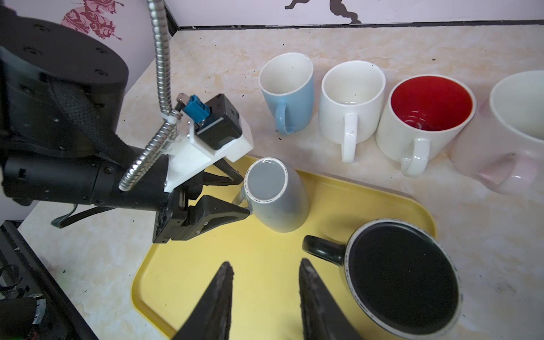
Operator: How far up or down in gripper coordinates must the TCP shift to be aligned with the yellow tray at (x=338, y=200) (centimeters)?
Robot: It's 8.4 cm down.
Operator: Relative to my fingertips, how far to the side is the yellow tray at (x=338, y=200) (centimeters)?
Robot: Close to 10.6 cm to the right.
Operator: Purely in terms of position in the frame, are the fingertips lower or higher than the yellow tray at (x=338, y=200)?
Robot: In the frame, the fingertips appear lower than the yellow tray at (x=338, y=200).
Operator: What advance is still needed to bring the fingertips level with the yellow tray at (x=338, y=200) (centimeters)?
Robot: The yellow tray at (x=338, y=200) is 16.8 cm ahead.
